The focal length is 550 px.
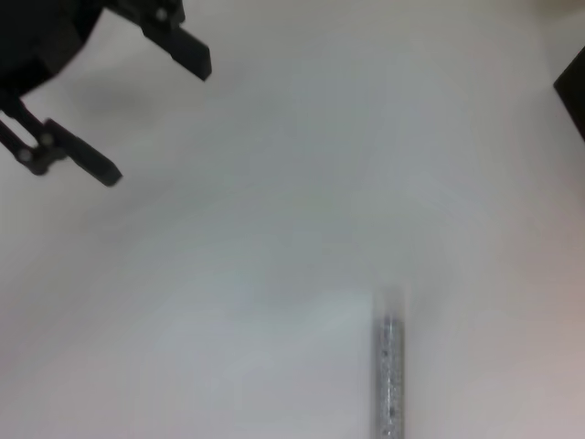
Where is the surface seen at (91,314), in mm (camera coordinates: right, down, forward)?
(-111, 50, 300)

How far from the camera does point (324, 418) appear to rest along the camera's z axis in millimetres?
280

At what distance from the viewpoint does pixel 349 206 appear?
12.10 inches

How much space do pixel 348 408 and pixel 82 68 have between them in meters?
0.251

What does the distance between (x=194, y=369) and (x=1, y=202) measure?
0.486 feet

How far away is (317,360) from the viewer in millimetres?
287

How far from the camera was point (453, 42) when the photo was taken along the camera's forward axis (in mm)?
331

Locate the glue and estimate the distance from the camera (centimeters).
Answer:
(390, 367), 28.2 centimeters

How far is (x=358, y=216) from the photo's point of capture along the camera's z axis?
0.306 m

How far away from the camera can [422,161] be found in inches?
12.29

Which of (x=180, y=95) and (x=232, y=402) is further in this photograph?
(x=180, y=95)

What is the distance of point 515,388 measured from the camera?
27.9cm

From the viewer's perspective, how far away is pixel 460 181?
1.011ft

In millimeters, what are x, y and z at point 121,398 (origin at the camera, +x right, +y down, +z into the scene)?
(-91, 91, 288)

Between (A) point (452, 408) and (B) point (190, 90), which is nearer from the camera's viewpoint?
(A) point (452, 408)

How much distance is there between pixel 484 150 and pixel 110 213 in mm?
214

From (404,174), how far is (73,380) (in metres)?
0.209
